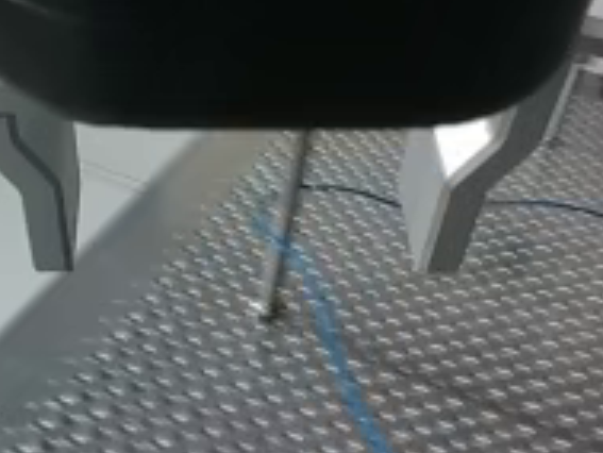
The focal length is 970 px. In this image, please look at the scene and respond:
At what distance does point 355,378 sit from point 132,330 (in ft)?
0.44

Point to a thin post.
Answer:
[279, 228]

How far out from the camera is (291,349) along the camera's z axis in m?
0.59

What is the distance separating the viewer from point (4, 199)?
176.5 centimetres

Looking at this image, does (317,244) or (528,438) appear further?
(317,244)

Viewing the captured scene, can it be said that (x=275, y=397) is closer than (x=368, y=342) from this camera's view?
Yes

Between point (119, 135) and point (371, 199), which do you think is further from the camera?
point (119, 135)

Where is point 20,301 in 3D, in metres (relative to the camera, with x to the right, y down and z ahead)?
(-0.460, 0.124, 1.555)

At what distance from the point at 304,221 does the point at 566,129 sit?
28.6 cm

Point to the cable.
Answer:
[355, 390]

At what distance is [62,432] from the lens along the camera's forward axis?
1.659 ft

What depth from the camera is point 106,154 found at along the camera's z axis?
72.18 inches

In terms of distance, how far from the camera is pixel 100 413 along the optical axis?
520mm

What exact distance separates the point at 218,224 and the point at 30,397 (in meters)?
0.20

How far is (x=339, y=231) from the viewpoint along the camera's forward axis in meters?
0.69

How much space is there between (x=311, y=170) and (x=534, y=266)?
176mm

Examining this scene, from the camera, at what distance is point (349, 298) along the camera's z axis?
24.91 inches

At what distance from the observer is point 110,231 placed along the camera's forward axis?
651mm

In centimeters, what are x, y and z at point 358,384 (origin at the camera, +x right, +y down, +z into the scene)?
(3.2, 9.1, 57.2)
